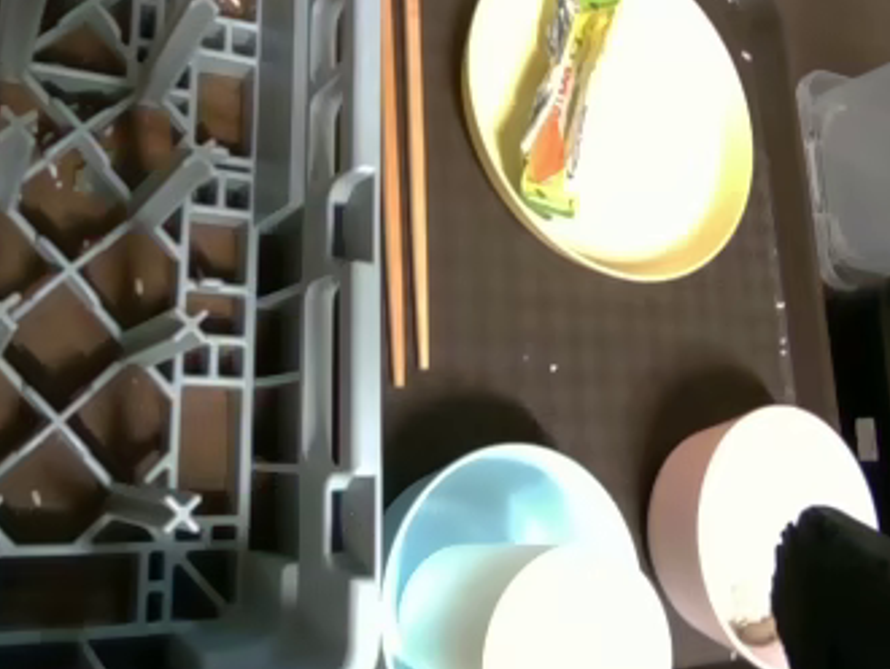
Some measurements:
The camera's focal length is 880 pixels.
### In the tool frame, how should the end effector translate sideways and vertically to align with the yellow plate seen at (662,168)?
Right: 169 millimeters, down: 98 millimeters

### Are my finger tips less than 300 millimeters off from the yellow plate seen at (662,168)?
Nope

